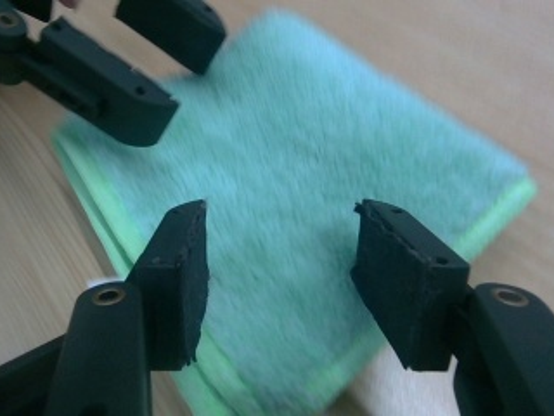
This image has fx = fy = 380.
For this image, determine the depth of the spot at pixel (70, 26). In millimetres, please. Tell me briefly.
The depth of the spot at pixel (70, 26) is 100 mm.
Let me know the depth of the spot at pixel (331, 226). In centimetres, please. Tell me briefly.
In this image, the depth of the spot at pixel (331, 226) is roughly 10.5 cm.
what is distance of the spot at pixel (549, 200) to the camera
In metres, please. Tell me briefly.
Looking through the camera, the spot at pixel (549, 200) is about 0.147 m away.
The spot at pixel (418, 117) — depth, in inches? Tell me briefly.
The estimated depth of the spot at pixel (418, 117) from the camera is 4.8 in.
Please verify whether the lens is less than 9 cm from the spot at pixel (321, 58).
No
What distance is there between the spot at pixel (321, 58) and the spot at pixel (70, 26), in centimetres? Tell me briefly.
Going straight from the spot at pixel (321, 58) to the spot at pixel (70, 26) covers 8.8 cm.
